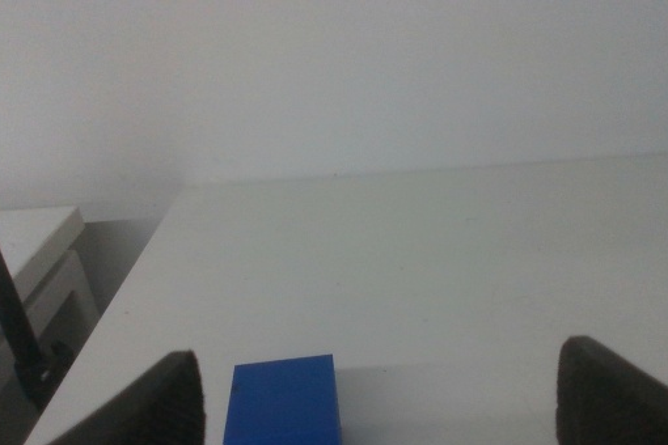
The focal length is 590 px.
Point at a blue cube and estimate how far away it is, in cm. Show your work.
Location: (283, 412)
Edges: (225, 420), (339, 412)
Span in pixels = √((339 − 225)² + (420 − 412)²) = 114 px
Physical span ≈ 5.3 cm
Depth = focal length × physical span / span in pixels = 590 × 5.3 / 114 = 27.4 cm
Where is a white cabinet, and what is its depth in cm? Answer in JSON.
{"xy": [41, 246], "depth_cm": 55.9}
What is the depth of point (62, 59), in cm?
59.8
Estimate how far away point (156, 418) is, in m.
0.097
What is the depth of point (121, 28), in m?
0.583
